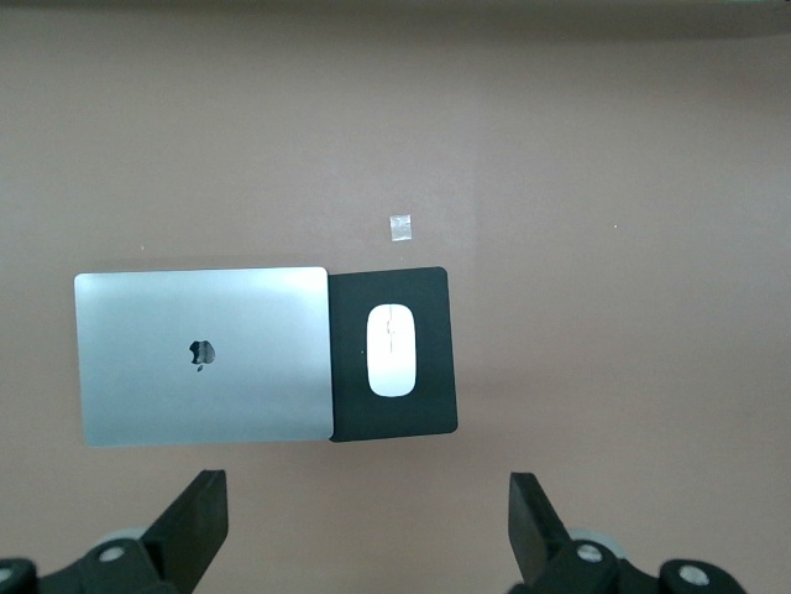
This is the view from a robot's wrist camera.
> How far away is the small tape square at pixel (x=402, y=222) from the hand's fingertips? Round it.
45 cm
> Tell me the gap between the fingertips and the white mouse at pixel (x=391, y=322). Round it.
42 cm
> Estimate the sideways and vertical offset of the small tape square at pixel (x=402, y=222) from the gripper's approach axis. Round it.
1 cm to the right, 12 cm up
